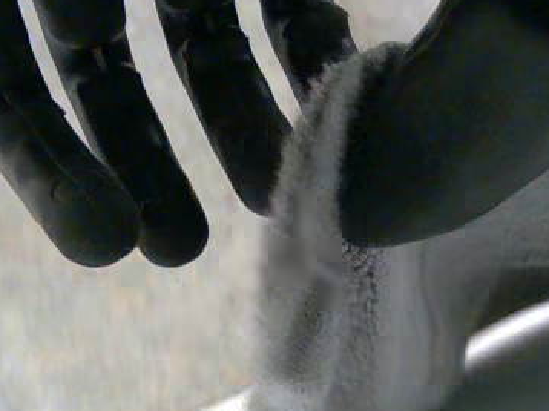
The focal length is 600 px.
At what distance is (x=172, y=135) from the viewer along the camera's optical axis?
623 mm

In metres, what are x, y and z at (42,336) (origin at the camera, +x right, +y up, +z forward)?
(-0.233, -0.132, 0.590)

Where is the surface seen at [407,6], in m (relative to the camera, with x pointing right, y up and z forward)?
(0.144, 0.215, 0.680)

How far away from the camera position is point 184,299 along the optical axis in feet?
2.04

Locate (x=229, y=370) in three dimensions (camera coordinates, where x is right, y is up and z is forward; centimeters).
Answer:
(-4.9, -17.8, 63.3)

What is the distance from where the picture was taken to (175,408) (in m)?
0.62

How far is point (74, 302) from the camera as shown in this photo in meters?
0.60

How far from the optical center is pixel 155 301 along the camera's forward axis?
0.62 meters

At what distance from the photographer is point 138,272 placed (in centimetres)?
61.3

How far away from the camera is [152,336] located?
0.61 m

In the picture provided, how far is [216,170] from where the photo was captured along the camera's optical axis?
0.63 metres

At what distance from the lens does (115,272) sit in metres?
0.61
